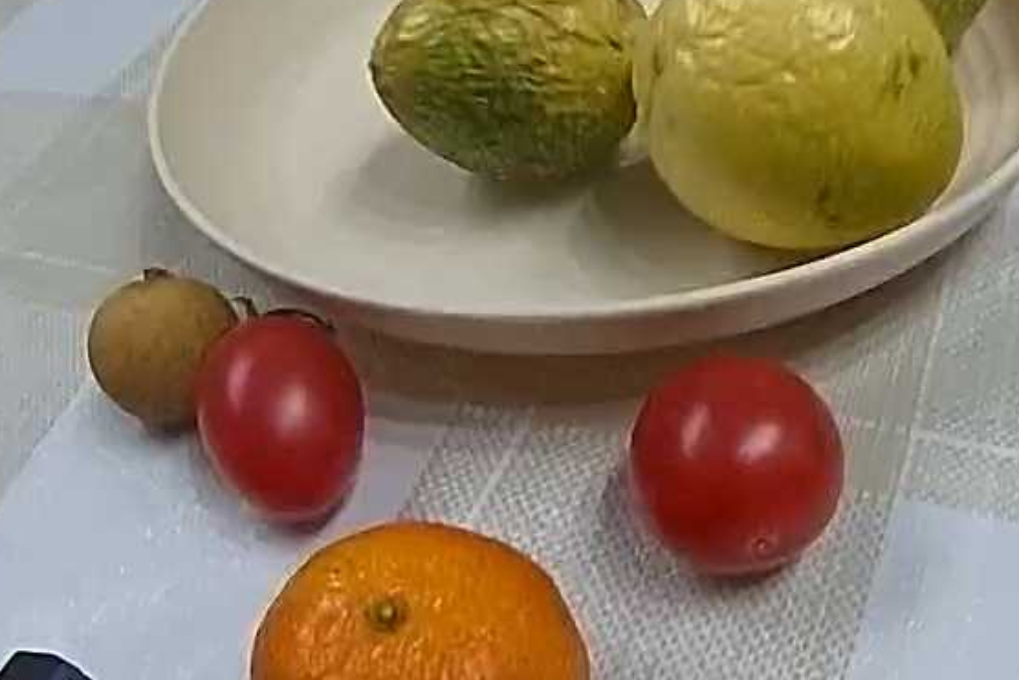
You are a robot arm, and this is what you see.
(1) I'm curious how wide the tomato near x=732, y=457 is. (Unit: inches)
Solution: about 1.1 inches
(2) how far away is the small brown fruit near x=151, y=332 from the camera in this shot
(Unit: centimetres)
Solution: about 18.3 centimetres
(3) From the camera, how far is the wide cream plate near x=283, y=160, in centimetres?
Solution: about 24.0 centimetres
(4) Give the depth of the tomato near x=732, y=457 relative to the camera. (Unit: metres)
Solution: about 0.146 metres
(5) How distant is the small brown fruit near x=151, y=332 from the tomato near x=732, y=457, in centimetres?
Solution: about 10.1 centimetres
